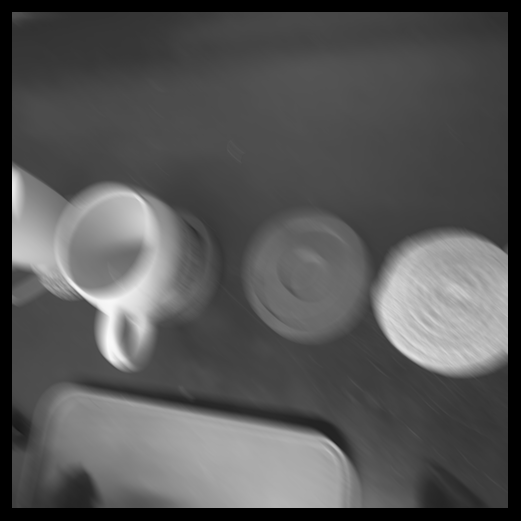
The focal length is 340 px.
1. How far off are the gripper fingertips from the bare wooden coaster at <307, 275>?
9.0 inches.
